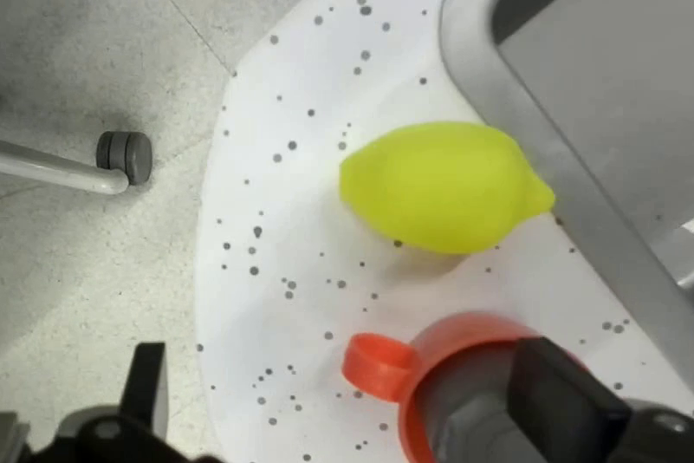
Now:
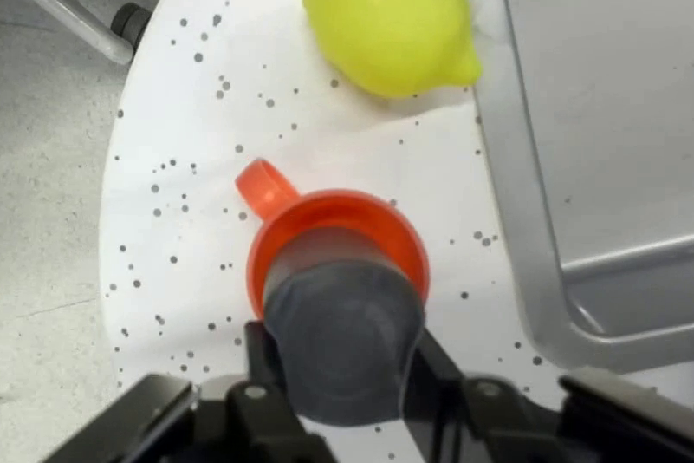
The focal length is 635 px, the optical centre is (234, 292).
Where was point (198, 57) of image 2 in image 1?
[254, 270]
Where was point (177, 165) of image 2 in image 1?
[274, 372]
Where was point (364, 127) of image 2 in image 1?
[445, 270]
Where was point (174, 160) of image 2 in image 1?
[270, 369]
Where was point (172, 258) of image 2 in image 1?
[305, 457]
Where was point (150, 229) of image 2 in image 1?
[272, 437]
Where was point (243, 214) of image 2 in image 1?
[358, 393]
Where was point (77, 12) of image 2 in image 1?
[60, 166]
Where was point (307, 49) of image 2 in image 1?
[357, 223]
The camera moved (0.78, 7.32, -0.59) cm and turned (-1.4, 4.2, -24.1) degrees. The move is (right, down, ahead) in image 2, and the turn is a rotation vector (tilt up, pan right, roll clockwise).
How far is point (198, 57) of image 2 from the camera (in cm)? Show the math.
Match in image 1: (254, 270)
Lens distortion: small
Without the rotation = (254, 270) rotated by (1.4, -4.2, 24.1) degrees = (219, 255)
Shift in y = 255 - 57 = 198 px
Pixels from centre = 255 - 292 = -37 px
Depth = (focal length * move down - pixels from centre * move ahead) / shift = (635 * 7.32 - (-37) * (-0.59)) / 198 = (4648.2 - 21.83) / 198 = 4626.37 / 198 = 23.4 cm
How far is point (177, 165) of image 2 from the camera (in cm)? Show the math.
Match in image 1: (274, 372)
Lens distortion: small
Without the rotation = (274, 372) rotated by (1.4, -4.2, 24.1) degrees = (196, 356)
Shift in y = 356 - 165 = 191 px
Pixels from centre = 356 - 292 = 64 px
Depth = (focal length * move down - pixels from centre * move ahead) / shift = (635 * 7.32 - 64 * (-0.59)) / 191 = (4648.2 - (-37.76)) / 191 = 4685.96 / 191 = 24.5 cm
